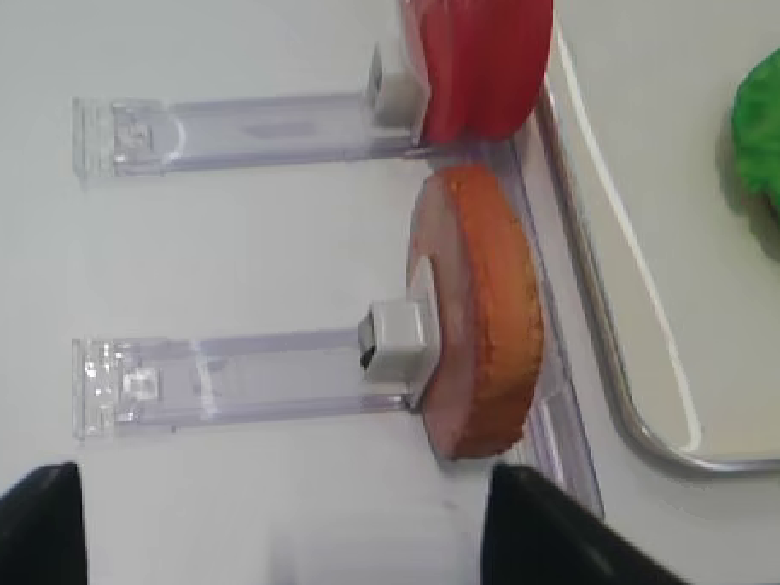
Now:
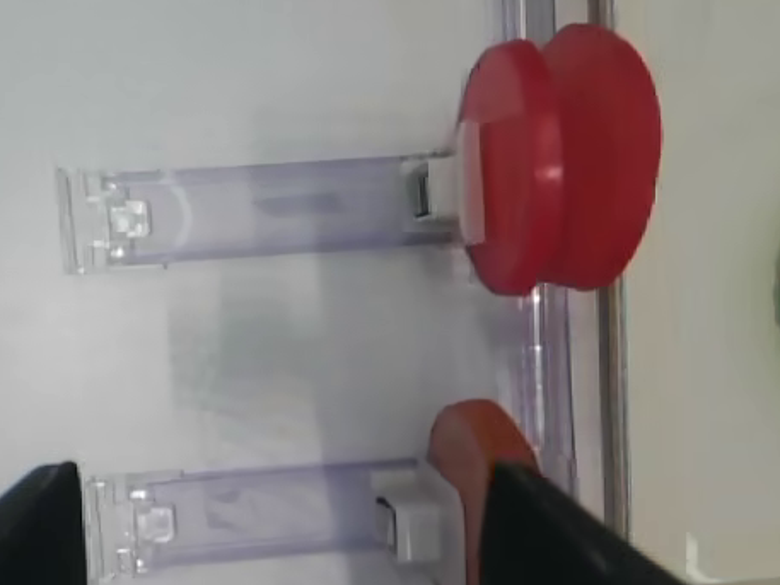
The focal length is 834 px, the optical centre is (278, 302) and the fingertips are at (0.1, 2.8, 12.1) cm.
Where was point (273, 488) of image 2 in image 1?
[259, 357]
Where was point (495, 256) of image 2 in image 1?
[438, 108]
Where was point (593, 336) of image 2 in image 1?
[555, 222]
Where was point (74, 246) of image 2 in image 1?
[83, 155]
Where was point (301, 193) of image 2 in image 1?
[281, 122]
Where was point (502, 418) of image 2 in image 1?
[471, 174]
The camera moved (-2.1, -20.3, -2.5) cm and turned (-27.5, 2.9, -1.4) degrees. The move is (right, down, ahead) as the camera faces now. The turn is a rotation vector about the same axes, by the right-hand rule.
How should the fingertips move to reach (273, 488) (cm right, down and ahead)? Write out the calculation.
Same point in image 1: (259, 357)
Lens distortion: small
Corrected for the turn = (259, 357) rotated by (27.5, -2.9, 1.4) degrees = (216, -66)
Shift in y = -66 - 488 = -554 px
Pixels from centre = -66 - 302 = -368 px
Depth = (focal length · move down - pixels from centre · move ahead) / shift = (834 · (-20.3) - (-368) · (-2.5)) / (-554) = (-16930.2 - 920) / (-554) = -17850.2 / (-554) = 32.2 cm
Right of the camera = (x - centre x) · depth / focal length = (273 - 278) · 32.2 / 834 = -0.2 cm
Down from the camera = (y - centre y) · depth / focal length = (488 - 302) · 32.2 / 834 = 7.2 cm
Offset = (right, down, depth) - fingertips = (-0.2, 7.2, 32.2) - (0.1, 2.8, 12.1) = (-0.3, 4.4, 20.1) cm
Would closing now pinch that exact spot? no
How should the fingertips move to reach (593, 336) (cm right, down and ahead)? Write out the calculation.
Same point in image 1: (555, 222)
Lens distortion: small
Corrected for the turn = (555, 222) rotated by (27.5, -2.9, 1.4) degrees = (561, -225)
Shift in y = -225 - 336 = -561 px
Pixels from centre = -225 - 302 = -527 px
Depth = (focal length · move down - pixels from centre · move ahead) / shift = (834 · (-20.3) - (-527) · (-2.5)) / (-561) = (-16930.2 - 1317.5) / (-561) = -18247.7 / (-561) = 32.5 cm
Right of the camera = (x - centre x) · depth / focal length = (593 - 278) · 32.5 / 834 = 12.3 cm
Down from the camera = (y - centre y) · depth / focal length = (336 - 302) · 32.5 / 834 = 1.3 cm
Offset = (right, down, depth) - fingertips = (12.3, 1.3, 32.5) - (0.1, 2.8, 12.1) = (12.2, -1.5, 20.4) cm
Would closing now pinch that exact spot? no
